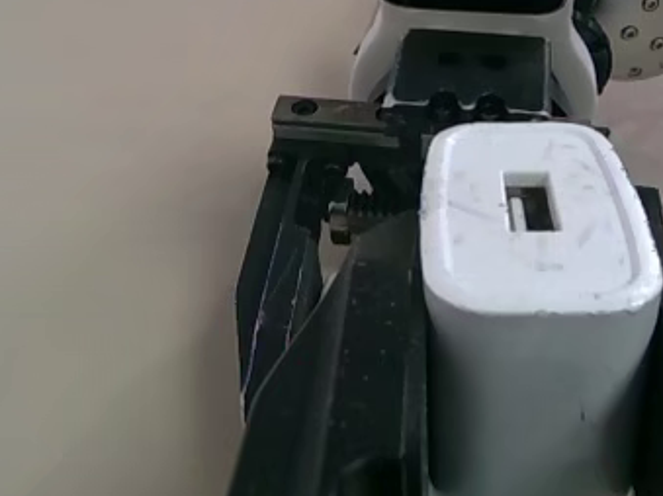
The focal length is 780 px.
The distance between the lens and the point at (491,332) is 6.8 cm.
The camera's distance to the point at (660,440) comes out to 6.9 cm.
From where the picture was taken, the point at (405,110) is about 16.6 cm away.
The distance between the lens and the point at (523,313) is 6.6 cm.
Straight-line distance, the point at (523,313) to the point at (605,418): 1.5 cm.
